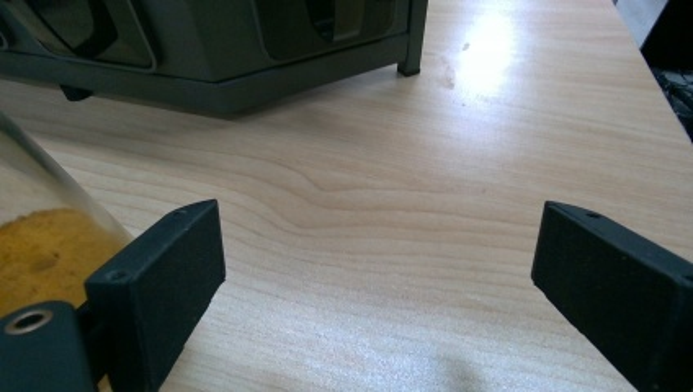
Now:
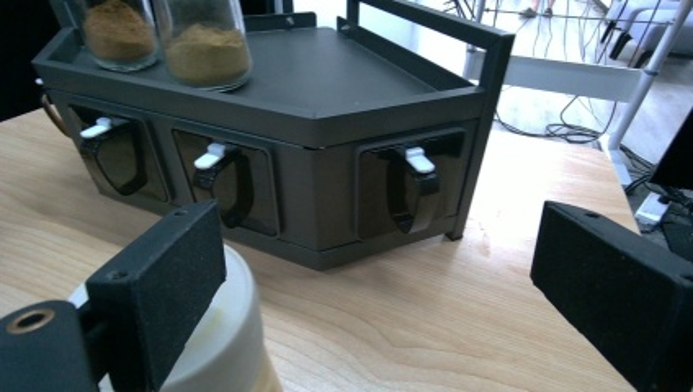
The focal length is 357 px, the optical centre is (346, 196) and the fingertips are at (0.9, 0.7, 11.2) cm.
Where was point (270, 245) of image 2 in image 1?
[151, 86]
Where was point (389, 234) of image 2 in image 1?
[318, 59]
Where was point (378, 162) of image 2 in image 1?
out of view
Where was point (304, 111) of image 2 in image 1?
out of view
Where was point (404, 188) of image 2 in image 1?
out of view
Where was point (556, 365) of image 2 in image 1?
[538, 191]
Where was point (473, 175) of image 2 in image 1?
out of view
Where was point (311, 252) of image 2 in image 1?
[205, 85]
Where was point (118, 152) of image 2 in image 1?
out of view
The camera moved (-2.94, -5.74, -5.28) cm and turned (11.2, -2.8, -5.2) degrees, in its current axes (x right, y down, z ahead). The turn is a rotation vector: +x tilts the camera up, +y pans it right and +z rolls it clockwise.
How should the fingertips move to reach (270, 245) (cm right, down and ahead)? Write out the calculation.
In image 1: (151, 86)
Lens distortion: small
Without the rotation = (151, 86) rotated by (-11.2, 2.8, 5.2) degrees = (188, 145)
Disparity in y = 145 − 245 = -100 px
Pixels from centre = 145 − 196 = -51 px
Depth = (focal length × move down − pixels from centre × move ahead) ÷ disparity = (357 × (-5.74) − (-51) × (-5.28)) ÷ (-100) = (-2049.18 − 269.28) ÷ (-100) = -2318.46 ÷ (-100) = 23.2 cm
Right of the camera = (x − centre x) × depth ÷ focal length = (270 − 346) × 23.2 ÷ 357 = -4.9 cm
Down from the camera = (y − centre y) × depth ÷ focal length = (245 − 196) × 23.2 ÷ 357 = 3.2 cm
From the fingertips = (right, down, depth) − fingertips = (-4.9, 3.2, 23.2) − (0.9, 0.7, 11.2) = (-5.8, 2.5, 12.0) cm
Between the fingers? no
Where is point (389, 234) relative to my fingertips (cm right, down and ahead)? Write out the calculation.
In image 1: (318, 59)
Lens distortion: small
Without the rotation = (318, 59) rotated by (-11.2, 2.8, 5.2) degrees = (345, 133)
Disparity in y = 133 − 234 = -101 px
Pixels from centre = 133 − 196 = -63 px
Depth = (focal length × move down − pixels from centre × move ahead) ÷ disparity = (357 × (-5.74) − (-63) × (-5.28)) ÷ (-101) = (-2049.18 − 332.64) ÷ (-101) = -2381.82 ÷ (-101) = 23.6 cm
Right of the camera = (x − centre x) × depth ÷ focal length = (389 − 346) × 23.6 ÷ 357 = 2.8 cm
Down from the camera = (y − centre y) × depth ÷ focal length = (234 − 196) × 23.6 ÷ 357 = 2.5 cm
From the fingertips = (right, down, depth) − fingertips = (2.8, 2.5, 23.6) − (0.9, 0.7, 11.2) = (1.9, 1.8, 12.4) cm
Between the fingers? no
